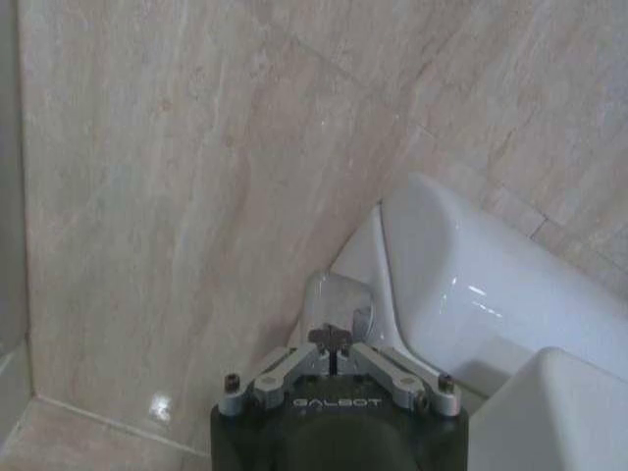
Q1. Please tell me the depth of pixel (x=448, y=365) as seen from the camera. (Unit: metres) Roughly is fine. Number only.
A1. 0.22

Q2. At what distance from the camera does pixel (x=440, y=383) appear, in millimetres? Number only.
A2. 133

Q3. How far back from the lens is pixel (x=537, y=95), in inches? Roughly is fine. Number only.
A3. 12

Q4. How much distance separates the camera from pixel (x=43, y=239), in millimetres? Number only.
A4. 412

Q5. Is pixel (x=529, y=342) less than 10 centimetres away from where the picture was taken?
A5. Nope

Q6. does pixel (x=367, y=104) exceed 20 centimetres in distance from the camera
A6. Yep

